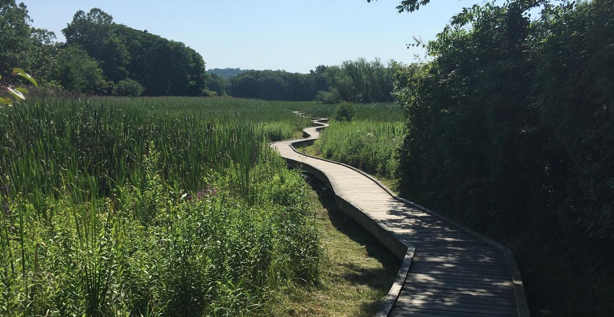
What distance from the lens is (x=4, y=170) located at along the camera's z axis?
625 centimetres

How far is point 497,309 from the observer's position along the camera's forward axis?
411 centimetres

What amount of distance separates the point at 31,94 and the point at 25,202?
11149 millimetres

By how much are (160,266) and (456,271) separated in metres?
3.33

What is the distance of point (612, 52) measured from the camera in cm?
408

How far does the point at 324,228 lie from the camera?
8398 mm

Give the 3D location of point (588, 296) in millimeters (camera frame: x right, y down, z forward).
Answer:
(2873, 1407, 4449)

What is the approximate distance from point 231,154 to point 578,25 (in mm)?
5568

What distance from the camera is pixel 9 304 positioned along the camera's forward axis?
2.77 meters

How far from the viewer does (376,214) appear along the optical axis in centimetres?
771

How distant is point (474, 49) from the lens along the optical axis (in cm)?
734

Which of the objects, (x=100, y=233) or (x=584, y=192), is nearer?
(x=100, y=233)

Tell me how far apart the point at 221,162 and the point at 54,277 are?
4.62m

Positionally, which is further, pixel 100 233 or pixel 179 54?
pixel 179 54

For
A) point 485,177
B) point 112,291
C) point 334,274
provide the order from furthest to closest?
point 485,177 > point 334,274 > point 112,291

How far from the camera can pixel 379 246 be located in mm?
7406

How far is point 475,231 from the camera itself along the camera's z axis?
23.2 feet

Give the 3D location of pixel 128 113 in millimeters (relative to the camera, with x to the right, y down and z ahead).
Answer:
(-3429, -870, 8375)

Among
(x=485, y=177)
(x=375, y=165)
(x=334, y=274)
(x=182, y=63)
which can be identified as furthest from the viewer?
(x=182, y=63)

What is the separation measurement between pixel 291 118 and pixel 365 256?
2095cm

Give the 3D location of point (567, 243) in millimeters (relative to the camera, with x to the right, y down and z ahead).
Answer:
(3161, 1035, 5285)

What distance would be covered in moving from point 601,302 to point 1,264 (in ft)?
17.1
